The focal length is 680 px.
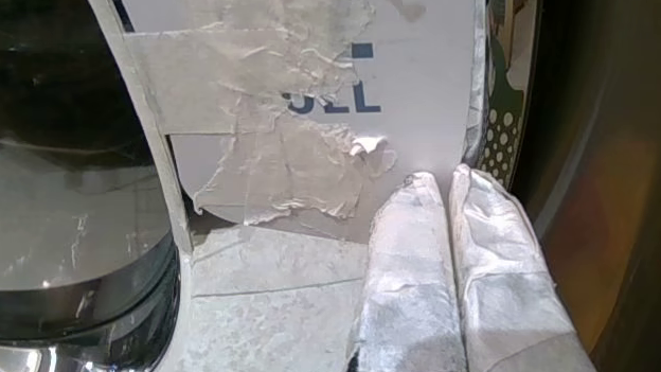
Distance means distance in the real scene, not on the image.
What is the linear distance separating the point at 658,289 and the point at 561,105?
4.10 inches

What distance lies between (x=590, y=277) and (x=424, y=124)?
102 mm

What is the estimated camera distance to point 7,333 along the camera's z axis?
11.78 inches

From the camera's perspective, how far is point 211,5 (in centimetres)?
12.5

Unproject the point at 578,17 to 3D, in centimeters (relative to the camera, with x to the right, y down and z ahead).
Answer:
(4.6, -3.1, 12.4)

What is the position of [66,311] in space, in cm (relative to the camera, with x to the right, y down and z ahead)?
(-10.8, 5.1, 28.7)

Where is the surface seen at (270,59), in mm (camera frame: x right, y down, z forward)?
(-11, -24, 130)

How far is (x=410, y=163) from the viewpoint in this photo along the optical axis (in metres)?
0.14

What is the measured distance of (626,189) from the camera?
0.568 feet

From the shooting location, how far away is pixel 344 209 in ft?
0.50

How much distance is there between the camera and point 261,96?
13.6 centimetres

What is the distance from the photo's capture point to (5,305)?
0.30 metres

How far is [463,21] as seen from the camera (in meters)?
0.12

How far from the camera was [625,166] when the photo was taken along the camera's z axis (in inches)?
6.53
